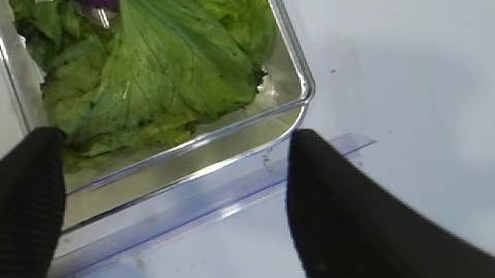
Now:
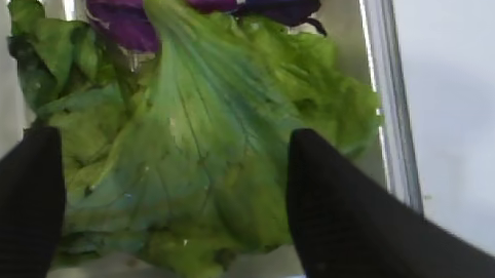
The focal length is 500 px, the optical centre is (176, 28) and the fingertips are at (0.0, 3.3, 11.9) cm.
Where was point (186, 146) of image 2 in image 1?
[151, 63]
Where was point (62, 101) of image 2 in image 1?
[61, 55]
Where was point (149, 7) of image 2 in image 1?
out of view
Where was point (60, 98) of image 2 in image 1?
[59, 54]
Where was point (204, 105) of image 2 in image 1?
[157, 33]
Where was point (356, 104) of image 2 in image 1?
[256, 8]
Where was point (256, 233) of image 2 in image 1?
[210, 108]
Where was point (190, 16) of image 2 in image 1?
out of view
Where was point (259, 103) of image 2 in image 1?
[192, 23]
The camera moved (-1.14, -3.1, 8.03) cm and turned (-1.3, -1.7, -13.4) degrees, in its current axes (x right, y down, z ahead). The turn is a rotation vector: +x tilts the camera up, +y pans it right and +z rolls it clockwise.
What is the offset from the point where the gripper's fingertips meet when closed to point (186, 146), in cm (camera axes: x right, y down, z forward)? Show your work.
Same point in image 1: (151, 63)
Lens distortion: small
With the camera's turn undone = (151, 63) rotated by (1.3, 1.7, 13.4) degrees = (160, 47)
Parallax in y = 47 − 146 = -99 px
Pixels from centre = 47 − 28 = 19 px
Depth = (focal length × move down − pixels from centre × move ahead) ÷ parallax = (500 × (-3.1) − 19 × 8.03) ÷ (-99) = (-1550 − 152.57) ÷ (-99) = -1702.57 ÷ (-99) = 17.2 cm
Right of the camera = (x − centre x) × depth ÷ focal length = (186 − 176) × 17.2 ÷ 500 = 0.3 cm
Down from the camera = (y − centre y) × depth ÷ focal length = (146 − 28) × 17.2 ÷ 500 = 4.1 cm
Offset = (right, down, depth) − fingertips = (0.3, 4.1, 17.2) − (0.0, 3.3, 11.9) = (0.3, 0.8, 5.3) cm
Between the fingers? no
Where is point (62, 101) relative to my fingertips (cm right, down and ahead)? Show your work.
Same point in image 1: (61, 55)
Lens distortion: small
With the camera's turn undone = (61, 55) rotated by (1.3, 1.7, 13.4) degrees = (75, 18)
Parallax in y = 18 − 101 = -83 px
Pixels from centre = 18 − 28 = -10 px
Depth = (focal length × move down − pixels from centre × move ahead) ÷ parallax = (500 × (-3.1) − (-10) × 8.03) ÷ (-83) = (-1550 − (-80.3)) ÷ (-83) = -1469.7 ÷ (-83) = 17.7 cm
Right of the camera = (x − centre x) × depth ÷ focal length = (62 − 176) × 17.7 ÷ 500 = -4.0 cm
Down from the camera = (y − centre y) × depth ÷ focal length = (101 − 28) × 17.7 ÷ 500 = 2.6 cm
Offset = (right, down, depth) − fingertips = (-4.0, 2.6, 17.7) − (0.0, 3.3, 11.9) = (-4.0, -0.7, 5.8) cm
Between the fingers? no
